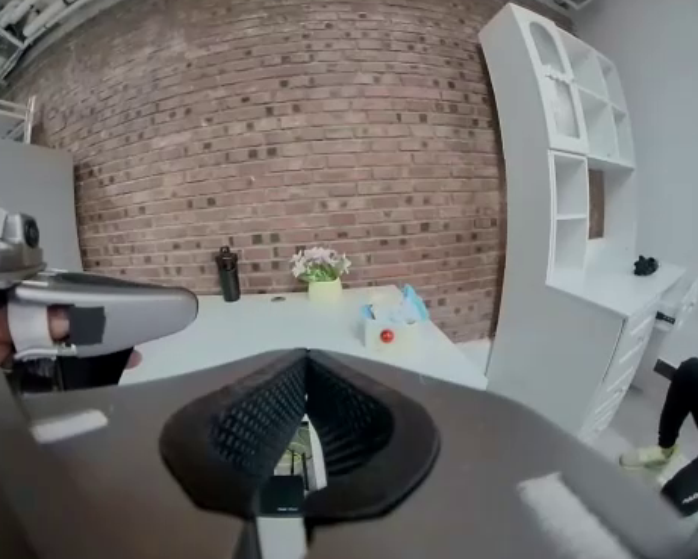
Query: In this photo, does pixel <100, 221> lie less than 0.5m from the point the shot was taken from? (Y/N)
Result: N
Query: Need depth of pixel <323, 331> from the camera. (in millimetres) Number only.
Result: 638
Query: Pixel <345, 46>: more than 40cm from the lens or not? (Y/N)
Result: Y
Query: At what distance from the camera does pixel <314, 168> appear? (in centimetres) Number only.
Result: 80
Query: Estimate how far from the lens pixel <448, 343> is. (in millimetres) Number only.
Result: 554
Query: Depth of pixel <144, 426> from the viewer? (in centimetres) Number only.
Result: 4
